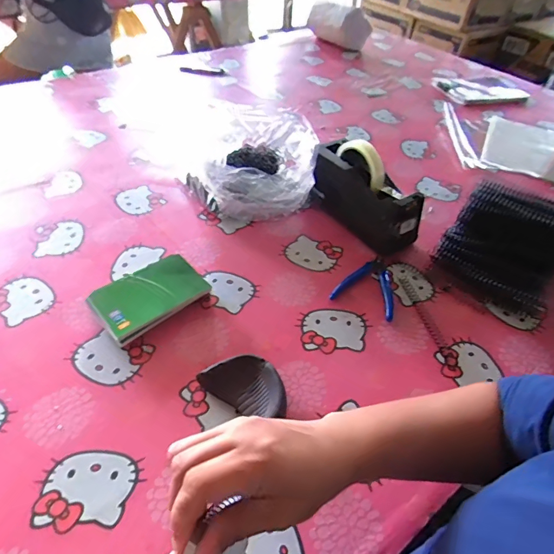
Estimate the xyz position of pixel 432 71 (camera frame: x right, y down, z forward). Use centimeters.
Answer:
(45.8, -60.7, 124.0)

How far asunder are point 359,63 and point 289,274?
2.913 feet

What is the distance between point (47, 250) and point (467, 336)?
598 mm

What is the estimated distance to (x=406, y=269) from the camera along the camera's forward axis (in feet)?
2.055

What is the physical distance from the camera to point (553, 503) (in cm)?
23.1

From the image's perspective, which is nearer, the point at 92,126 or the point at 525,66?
the point at 92,126

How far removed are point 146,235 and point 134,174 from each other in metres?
0.193

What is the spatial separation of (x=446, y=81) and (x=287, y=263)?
0.874m

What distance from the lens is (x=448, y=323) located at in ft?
1.834

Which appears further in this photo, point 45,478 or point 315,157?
point 315,157

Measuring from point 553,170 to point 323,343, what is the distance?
75.9 cm

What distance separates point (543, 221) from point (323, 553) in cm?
53.7

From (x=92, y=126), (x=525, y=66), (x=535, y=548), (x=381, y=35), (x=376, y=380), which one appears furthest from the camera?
(x=525, y=66)

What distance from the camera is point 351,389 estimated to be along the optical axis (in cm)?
48.3

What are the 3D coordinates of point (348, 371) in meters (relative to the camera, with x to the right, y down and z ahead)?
(0.085, 0.113, 0.501)

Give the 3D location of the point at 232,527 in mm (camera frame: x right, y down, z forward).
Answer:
(-24, 137, 228)

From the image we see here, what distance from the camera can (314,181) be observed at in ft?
2.215

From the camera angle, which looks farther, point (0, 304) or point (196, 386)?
point (0, 304)

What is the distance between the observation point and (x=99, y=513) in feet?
1.247

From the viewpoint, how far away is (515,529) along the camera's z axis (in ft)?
0.769

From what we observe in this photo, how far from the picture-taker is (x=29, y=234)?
0.630 m

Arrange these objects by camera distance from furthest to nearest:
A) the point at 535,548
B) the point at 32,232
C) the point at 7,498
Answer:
the point at 32,232
the point at 7,498
the point at 535,548

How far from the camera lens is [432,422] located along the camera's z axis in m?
0.326
